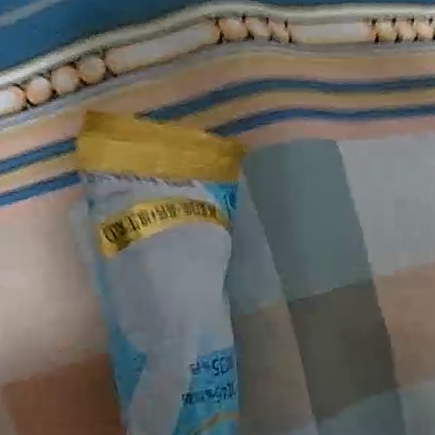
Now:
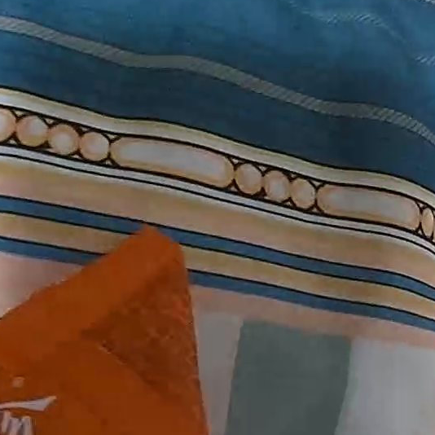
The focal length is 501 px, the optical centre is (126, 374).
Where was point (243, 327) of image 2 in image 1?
out of view
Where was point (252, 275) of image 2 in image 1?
out of view
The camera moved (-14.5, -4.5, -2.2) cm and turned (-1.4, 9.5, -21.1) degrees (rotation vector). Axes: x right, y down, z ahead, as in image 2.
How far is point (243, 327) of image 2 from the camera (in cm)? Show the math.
Same point in image 1: out of view, so can't triangulate
Depth by eye ≈ 11.6 cm
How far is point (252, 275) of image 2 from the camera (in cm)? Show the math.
Same point in image 1: out of view, so can't triangulate
Depth by eye ≈ 11.4 cm
